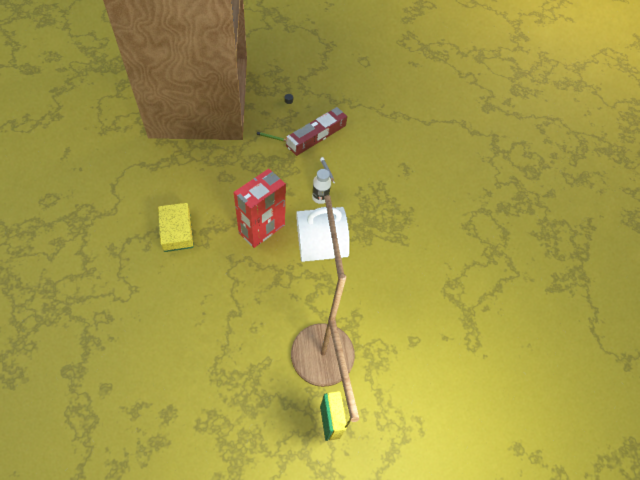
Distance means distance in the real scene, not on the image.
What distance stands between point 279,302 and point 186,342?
0.21 metres

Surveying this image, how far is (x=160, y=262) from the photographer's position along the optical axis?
43.89 inches

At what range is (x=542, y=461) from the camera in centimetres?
95.4

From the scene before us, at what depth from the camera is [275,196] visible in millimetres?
1054

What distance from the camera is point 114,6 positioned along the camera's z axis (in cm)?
97.7

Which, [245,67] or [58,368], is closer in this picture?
[58,368]

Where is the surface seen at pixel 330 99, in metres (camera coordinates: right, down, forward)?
(0.031, -0.412, 1.429)

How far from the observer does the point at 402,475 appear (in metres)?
0.92

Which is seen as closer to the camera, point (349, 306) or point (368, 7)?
point (349, 306)

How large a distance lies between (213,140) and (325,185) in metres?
0.36

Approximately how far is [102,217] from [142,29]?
0.44 meters

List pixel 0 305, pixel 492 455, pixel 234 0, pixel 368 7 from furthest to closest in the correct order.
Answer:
pixel 368 7
pixel 234 0
pixel 0 305
pixel 492 455

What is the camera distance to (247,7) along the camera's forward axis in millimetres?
1624

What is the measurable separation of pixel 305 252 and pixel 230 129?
22.79 inches

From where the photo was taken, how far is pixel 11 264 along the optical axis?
1.08m

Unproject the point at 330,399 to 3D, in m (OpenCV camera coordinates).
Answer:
(0.018, 0.268, 0.818)

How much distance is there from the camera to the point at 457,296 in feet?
3.70

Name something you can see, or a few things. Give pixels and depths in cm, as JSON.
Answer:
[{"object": "sponge", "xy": [175, 227], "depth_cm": 112.1}, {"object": "box", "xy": [316, 131], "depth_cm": 130.5}]
